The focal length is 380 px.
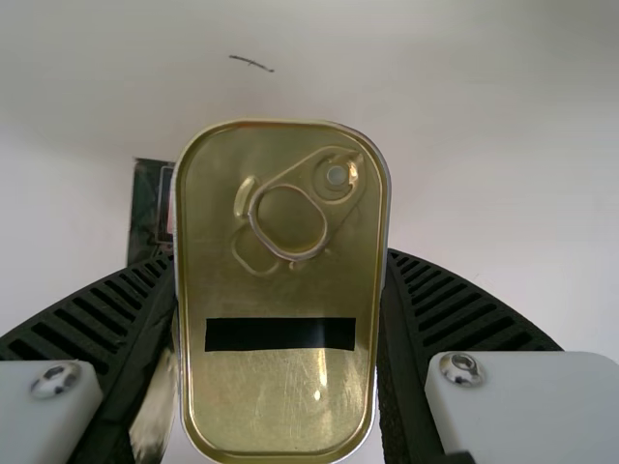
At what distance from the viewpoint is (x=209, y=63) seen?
18.4 centimetres

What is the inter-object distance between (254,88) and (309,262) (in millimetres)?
122

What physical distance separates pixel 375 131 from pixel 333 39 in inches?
2.08

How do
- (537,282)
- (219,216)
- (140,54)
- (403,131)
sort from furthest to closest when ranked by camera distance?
(537,282) → (403,131) → (140,54) → (219,216)

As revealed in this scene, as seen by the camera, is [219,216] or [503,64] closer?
[219,216]

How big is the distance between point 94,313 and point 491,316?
0.093m

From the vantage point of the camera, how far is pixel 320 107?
0.199m

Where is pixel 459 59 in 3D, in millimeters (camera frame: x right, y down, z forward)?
(85, -94, 211)

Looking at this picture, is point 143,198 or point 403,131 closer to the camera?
point 143,198

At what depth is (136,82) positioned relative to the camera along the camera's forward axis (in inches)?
7.04

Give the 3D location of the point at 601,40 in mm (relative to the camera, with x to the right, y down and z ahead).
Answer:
(178, -113, 228)

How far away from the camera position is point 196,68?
0.183 m

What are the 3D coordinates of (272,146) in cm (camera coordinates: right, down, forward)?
(-1.0, -2.1, 9.8)

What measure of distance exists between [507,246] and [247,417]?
0.200 metres

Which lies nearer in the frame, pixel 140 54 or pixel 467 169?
pixel 140 54

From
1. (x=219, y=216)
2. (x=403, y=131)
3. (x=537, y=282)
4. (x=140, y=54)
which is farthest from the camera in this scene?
(x=537, y=282)

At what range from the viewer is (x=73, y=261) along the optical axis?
18.5 cm

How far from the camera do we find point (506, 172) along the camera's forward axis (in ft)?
0.752

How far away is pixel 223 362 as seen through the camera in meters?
0.103

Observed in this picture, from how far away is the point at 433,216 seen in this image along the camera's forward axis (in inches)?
8.81

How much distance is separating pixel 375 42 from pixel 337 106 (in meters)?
0.040

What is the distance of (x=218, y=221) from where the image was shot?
9.9 cm

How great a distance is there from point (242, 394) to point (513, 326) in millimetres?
72
